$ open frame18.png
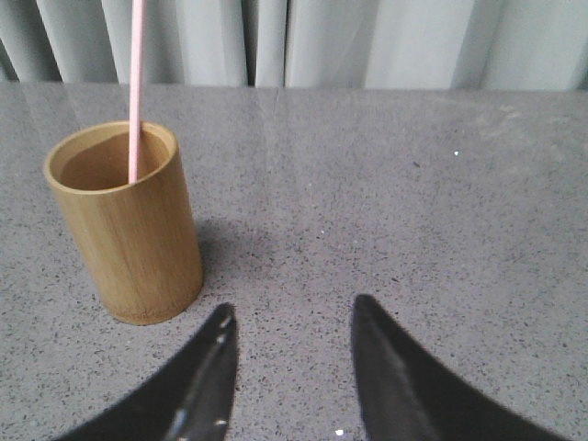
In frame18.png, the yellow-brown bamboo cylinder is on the left.
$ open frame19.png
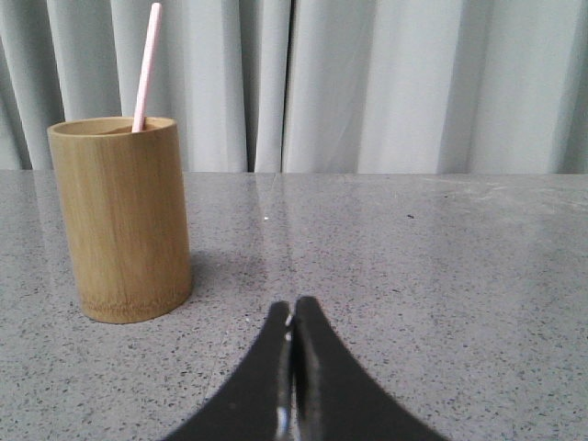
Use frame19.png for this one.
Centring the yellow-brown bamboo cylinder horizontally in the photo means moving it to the right.
